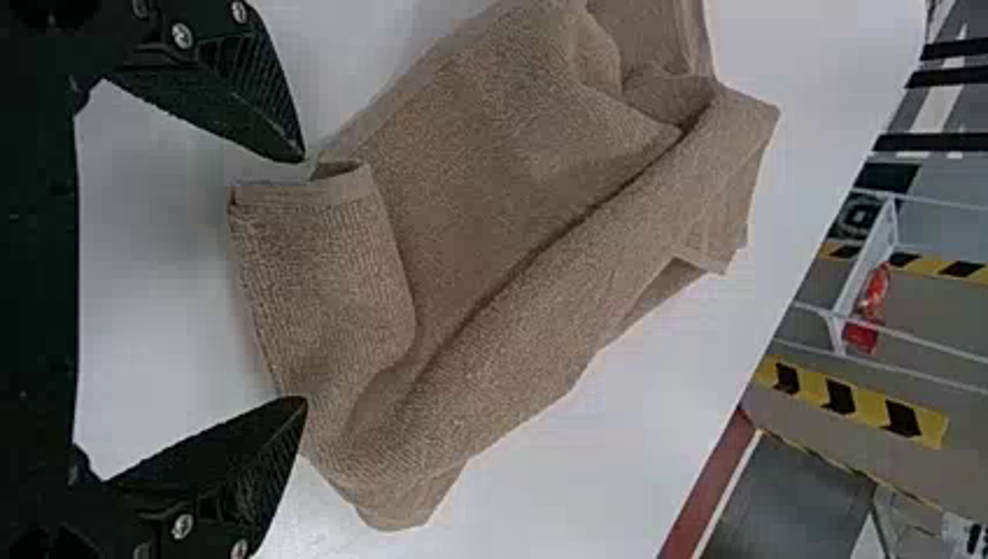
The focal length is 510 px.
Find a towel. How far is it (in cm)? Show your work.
Location: (525, 194)
Opposite edges: (281, 388), (716, 80)
Span in the image = √((716 - 281)² + (388 - 80)²) = 533 px
Actual span ≈ 25.9 cm
Distance = focal length · actual span / span in the image = 510 · 25.9 / 533 = 24.8 cm
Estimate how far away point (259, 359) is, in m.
0.223
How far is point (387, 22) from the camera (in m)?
0.231
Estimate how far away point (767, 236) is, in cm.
50.1
